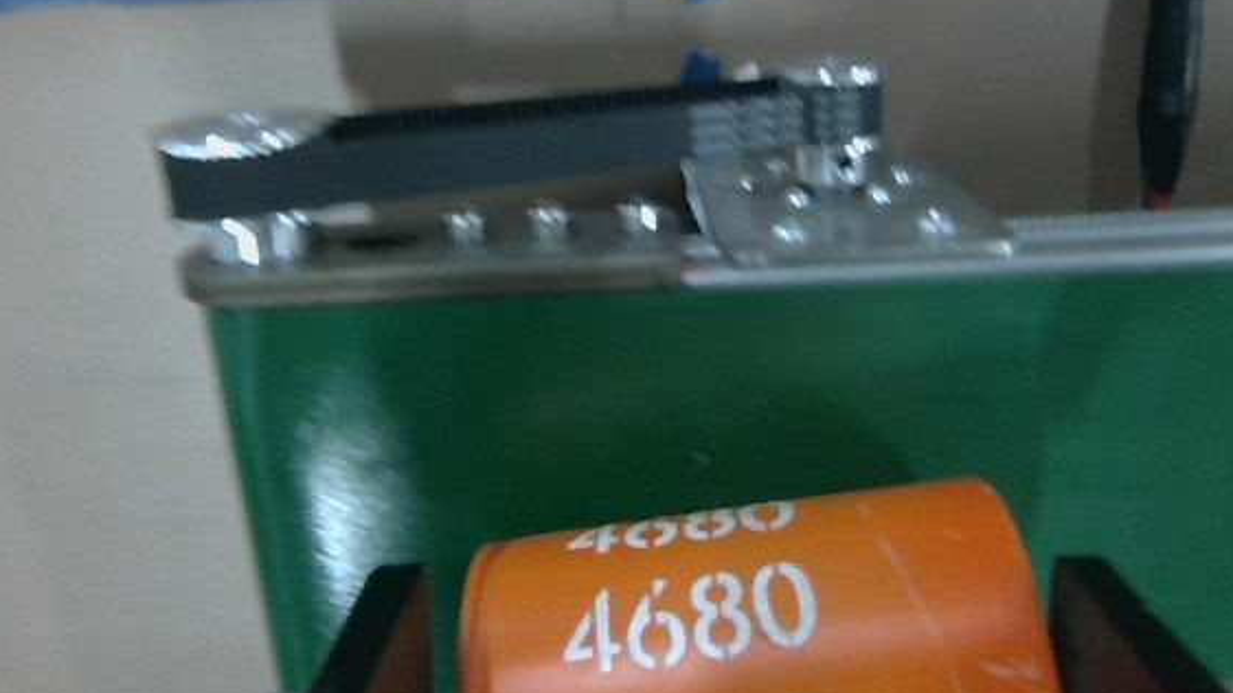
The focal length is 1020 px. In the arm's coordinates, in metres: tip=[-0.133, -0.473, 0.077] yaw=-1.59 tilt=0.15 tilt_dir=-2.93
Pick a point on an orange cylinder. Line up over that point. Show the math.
Orange cylinder: pixel (852, 615)
Where the gripper would land: (729, 583)
Error right in the image: about 0.014 m
Error up in the image: about 0.011 m (measured in the arm's xy plane; from this camera angle, the point appears below the landing spot)
Image right, in the arm's axes = (cos(yaw), sin(yaw)) = (cos(-1.59), sin(-1.59)) = (-0.019, -1.000)
Image up, in the arm's axes = (-sin(yaw), cos(yaw)) = (1.000, -0.019)
Move = error right * image right + error up * image up = 0.014 * (-0.019, -1.000) + 0.011 * (1.000, -0.019) = (0.011, -0.014) m
New position = tip + move = (-0.133, -0.473) + (0.011, -0.014) = (-0.122, -0.487) m
Distance to move = sqrt(0.011^2 + (-0.014)^2) = 0.018 m
Lined up already (within 0.02 m)? 0.018 < 0.02, so yes
